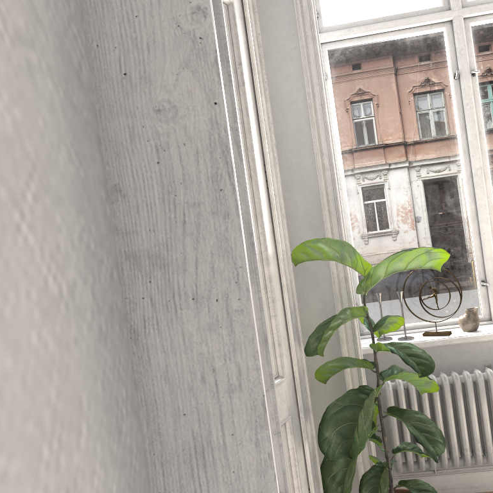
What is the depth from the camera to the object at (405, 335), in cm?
343.8
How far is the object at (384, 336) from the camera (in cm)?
350.8
